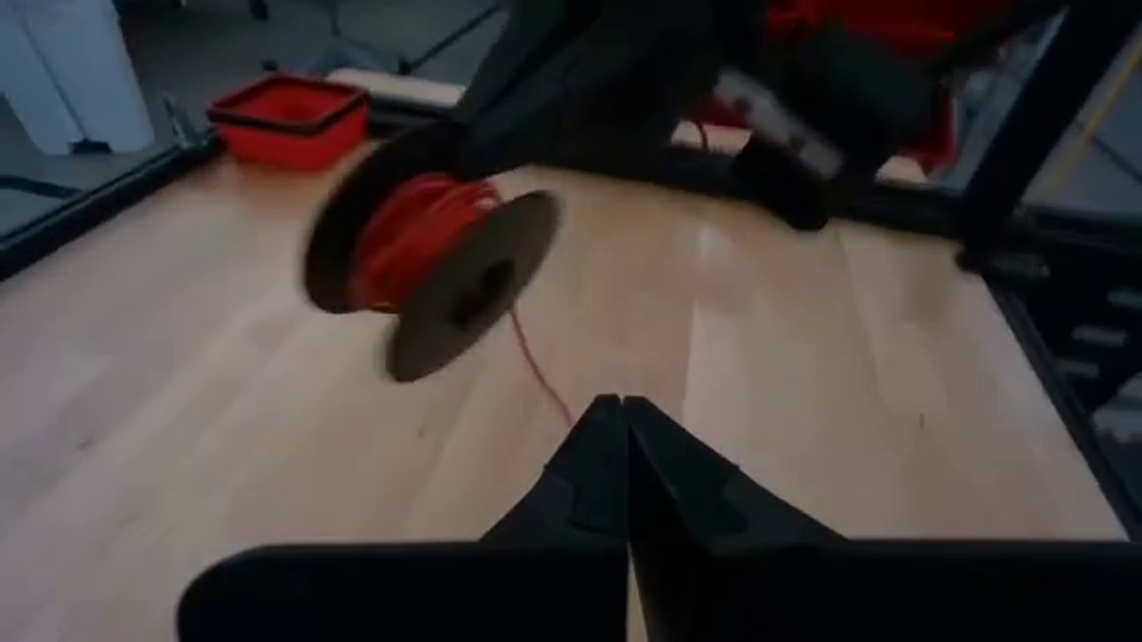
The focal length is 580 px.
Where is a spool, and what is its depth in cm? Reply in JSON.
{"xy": [425, 252], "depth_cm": 14.7}
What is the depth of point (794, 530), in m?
0.060
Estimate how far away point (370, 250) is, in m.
0.152
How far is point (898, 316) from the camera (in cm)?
45.0
